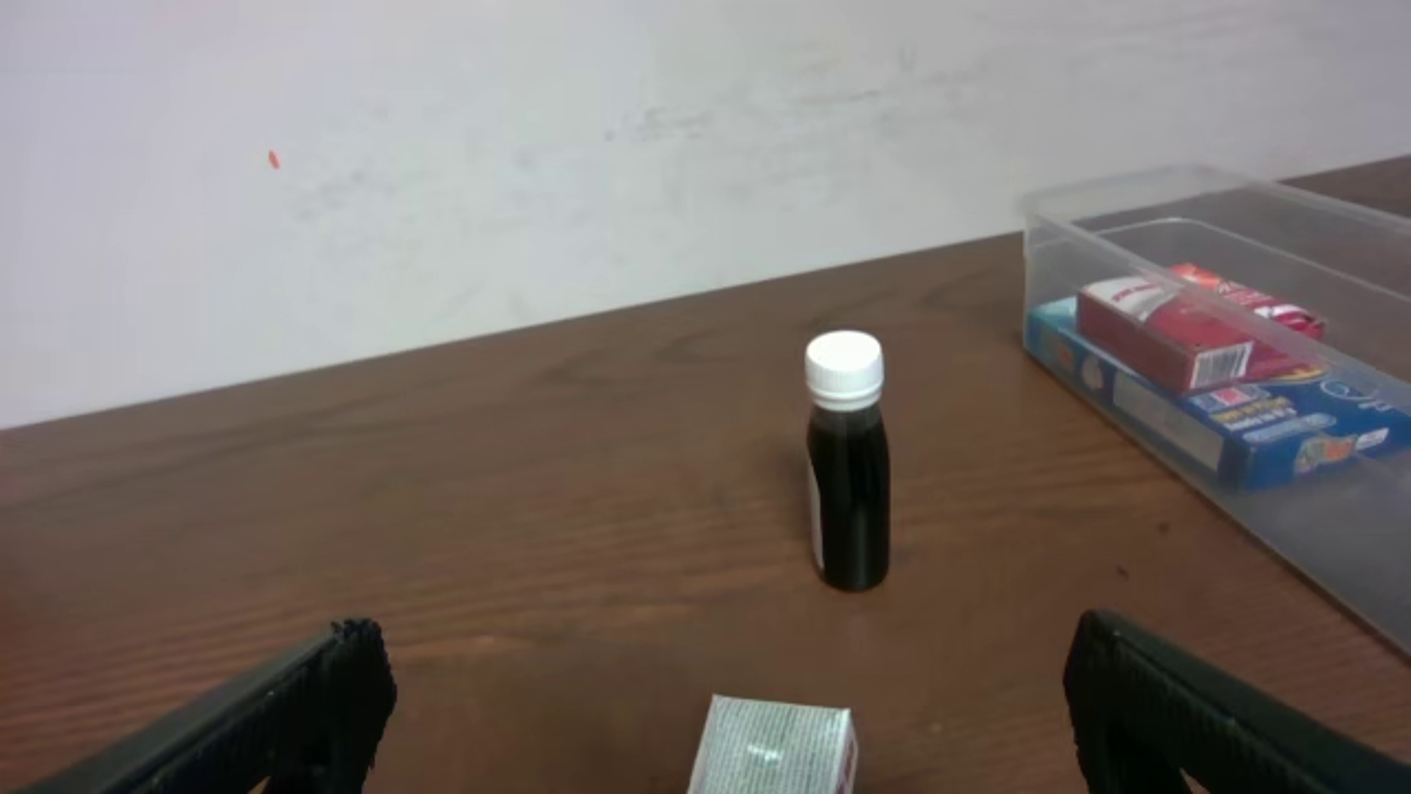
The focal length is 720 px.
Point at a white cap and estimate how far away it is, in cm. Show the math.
Location: (843, 369)
Edge pixels: (844, 331), (844, 411)
Size in pixels = 411 - 331 = 80 px
True size: about 3.2 cm
Distance from the camera = focal length * true size / size in pixels = 720 * 3.2 / 80 = 28.8 cm
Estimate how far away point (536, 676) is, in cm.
30.4
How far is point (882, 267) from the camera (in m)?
0.618
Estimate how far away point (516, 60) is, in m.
0.516
